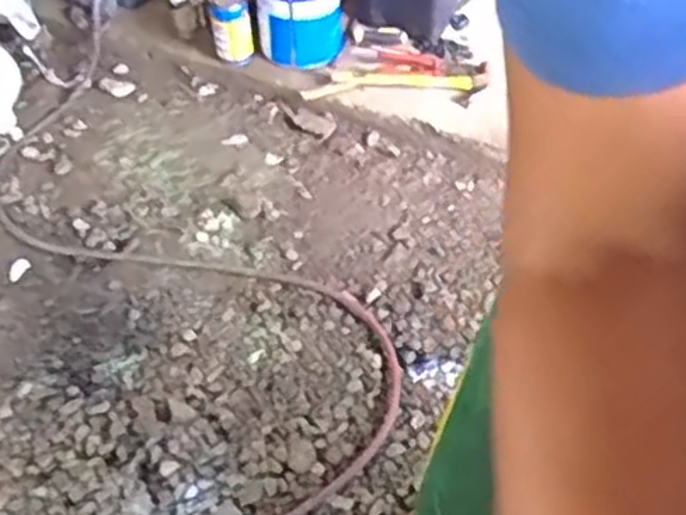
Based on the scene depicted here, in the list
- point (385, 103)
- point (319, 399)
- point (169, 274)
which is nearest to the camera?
point (319, 399)

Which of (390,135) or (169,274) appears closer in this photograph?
(169,274)

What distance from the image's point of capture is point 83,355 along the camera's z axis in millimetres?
1458

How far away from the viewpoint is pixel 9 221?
1.68m

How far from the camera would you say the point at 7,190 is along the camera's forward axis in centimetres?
172.7

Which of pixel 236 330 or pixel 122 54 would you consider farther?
pixel 122 54

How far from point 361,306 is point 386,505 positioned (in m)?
0.35

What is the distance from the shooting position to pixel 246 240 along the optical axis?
1.61m

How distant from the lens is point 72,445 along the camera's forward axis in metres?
1.34

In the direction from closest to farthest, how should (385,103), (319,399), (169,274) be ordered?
(319,399) < (169,274) < (385,103)

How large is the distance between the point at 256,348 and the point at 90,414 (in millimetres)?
254

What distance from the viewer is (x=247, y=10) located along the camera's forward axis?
1772 millimetres

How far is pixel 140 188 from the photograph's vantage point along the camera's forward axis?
1676mm

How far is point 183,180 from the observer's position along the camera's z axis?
5.607 ft

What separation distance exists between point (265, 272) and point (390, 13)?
0.66 meters

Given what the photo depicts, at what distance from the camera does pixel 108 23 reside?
191.9 centimetres

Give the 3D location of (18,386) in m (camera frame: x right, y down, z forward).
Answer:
(-0.477, 0.190, 1.423)

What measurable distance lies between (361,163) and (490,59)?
0.34 metres

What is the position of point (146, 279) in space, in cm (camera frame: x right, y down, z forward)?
(-32.0, 3.5, 154.5)

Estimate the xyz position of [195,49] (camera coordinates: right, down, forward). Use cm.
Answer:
(-30.0, -42.9, 188.6)

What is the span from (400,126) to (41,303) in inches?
27.69

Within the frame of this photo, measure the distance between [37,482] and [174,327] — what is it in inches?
11.72

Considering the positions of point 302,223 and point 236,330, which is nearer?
point 236,330
